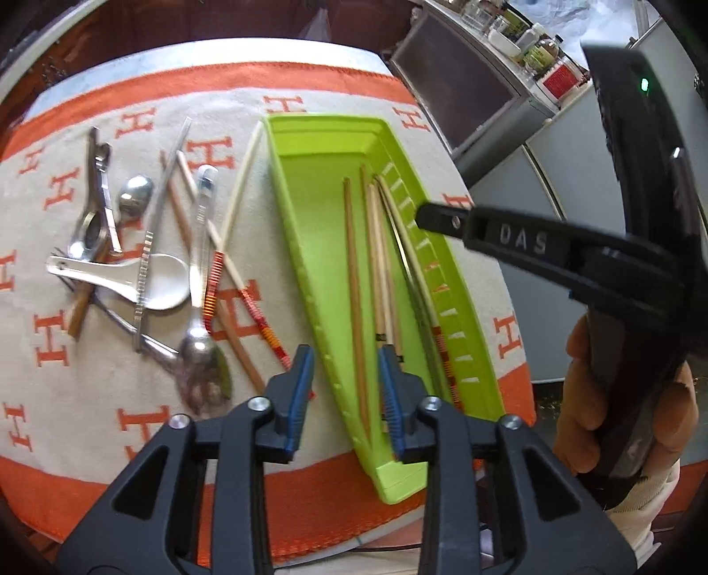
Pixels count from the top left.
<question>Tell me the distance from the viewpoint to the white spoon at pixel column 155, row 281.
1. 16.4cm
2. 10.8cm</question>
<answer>1. 16.4cm</answer>
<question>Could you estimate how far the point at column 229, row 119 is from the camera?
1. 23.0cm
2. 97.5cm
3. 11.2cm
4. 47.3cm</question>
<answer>1. 23.0cm</answer>
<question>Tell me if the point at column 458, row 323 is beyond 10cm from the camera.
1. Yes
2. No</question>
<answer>1. Yes</answer>
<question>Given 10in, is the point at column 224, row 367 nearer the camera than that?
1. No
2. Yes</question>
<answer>2. Yes</answer>
